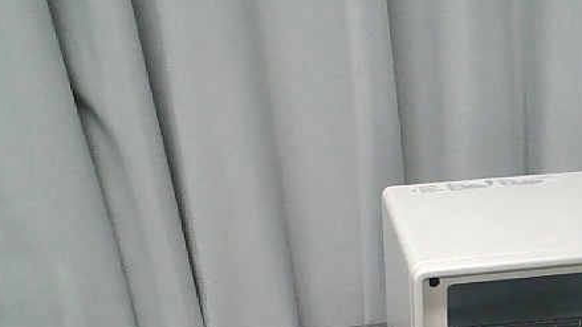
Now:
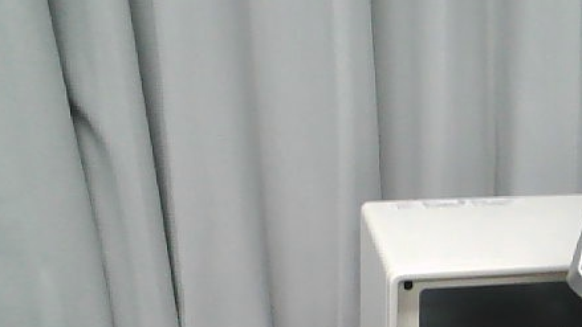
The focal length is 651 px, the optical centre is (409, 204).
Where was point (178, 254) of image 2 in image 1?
[196, 243]
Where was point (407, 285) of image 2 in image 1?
[433, 282]
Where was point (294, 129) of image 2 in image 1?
[310, 107]
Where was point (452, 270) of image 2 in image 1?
[482, 262]
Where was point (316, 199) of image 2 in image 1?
[335, 180]
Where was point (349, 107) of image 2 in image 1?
[366, 83]
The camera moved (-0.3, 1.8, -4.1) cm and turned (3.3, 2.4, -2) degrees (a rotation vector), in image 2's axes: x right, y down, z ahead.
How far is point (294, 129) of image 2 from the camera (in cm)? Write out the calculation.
In image 1: (310, 107)
Lens distortion: small
Without the rotation = (310, 107) rotated by (-3.3, -2.4, 2) degrees = (286, 141)
Parallax in y = 141 - 129 = 12 px
Pixels from centre = 141 - 204 = -63 px
Depth = (focal length * move down - pixels from centre * move ahead) / parallax = (651 * 1.8 - (-63) * (-4.1)) / 12 = (1171.8 - 258.3) / 12 = 913.5 / 12 = 76.1 cm
